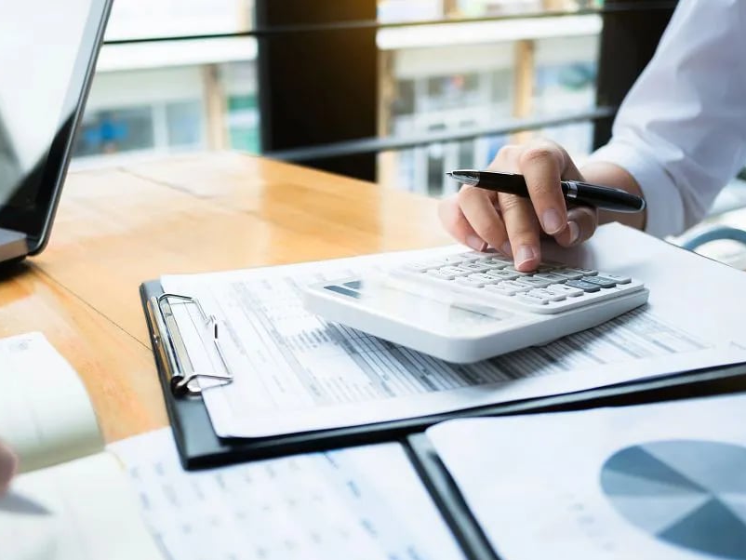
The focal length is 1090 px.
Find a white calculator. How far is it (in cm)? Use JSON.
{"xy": [474, 305], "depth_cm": 60.4}
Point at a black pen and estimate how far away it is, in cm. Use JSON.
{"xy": [567, 190], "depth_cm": 73.0}
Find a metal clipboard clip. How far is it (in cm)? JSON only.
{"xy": [179, 348], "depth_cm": 59.5}
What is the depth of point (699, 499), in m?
0.46
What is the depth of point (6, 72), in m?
0.86
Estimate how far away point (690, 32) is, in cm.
98.9
